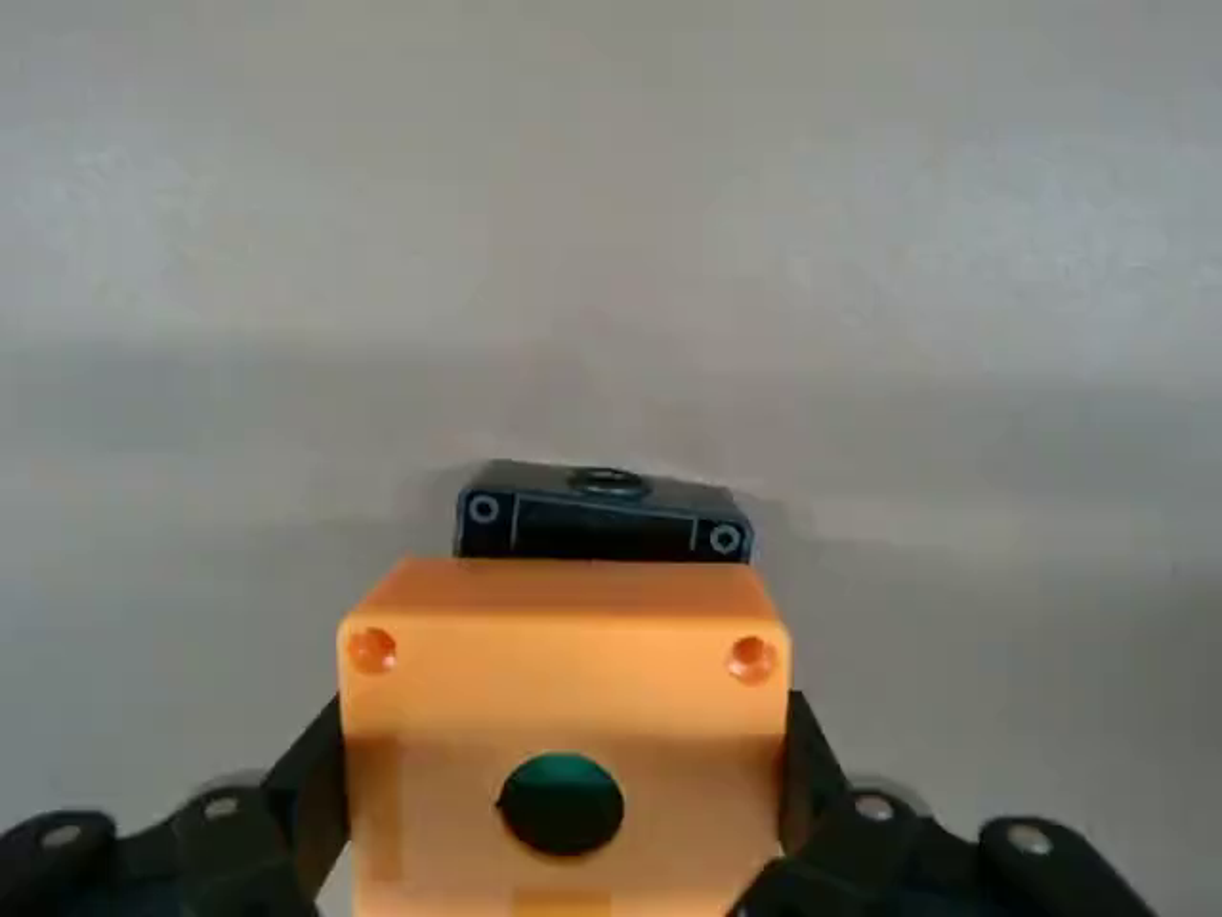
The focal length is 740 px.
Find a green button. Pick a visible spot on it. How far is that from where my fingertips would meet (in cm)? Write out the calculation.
Where the fingertips would meet: at (575, 709), depth ~ 15.6 cm
Green button: at (564, 799), depth ~ 12.8 cm
Forward = object depth - fingertip depth = 12.8 - 15.6 = -2.8 cm
Right of the fingertips ~ 0.0 cm
Down from the fingertips ~ 0.7 cm
Total distance = sqrt(forward**2 + right**2 + down**2) = sqrt((-2.8)**2 + 0.0**2 + 0.7**2) = 2.9 cm
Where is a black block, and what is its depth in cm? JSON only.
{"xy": [602, 518], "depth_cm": 17.3}
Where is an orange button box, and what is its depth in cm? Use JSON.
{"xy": [564, 640], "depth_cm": 12.3}
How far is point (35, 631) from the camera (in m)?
0.21
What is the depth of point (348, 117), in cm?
18.7
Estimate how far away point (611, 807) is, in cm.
12.8
